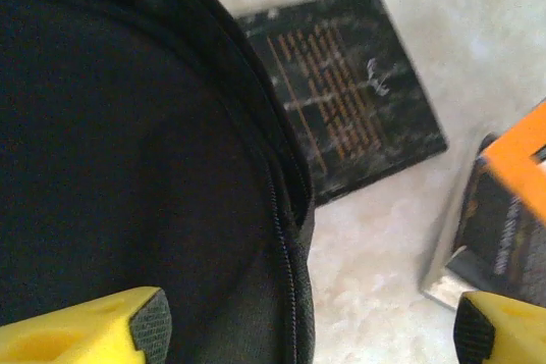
### Is the marbled green book right of the gripper or left of it?
right

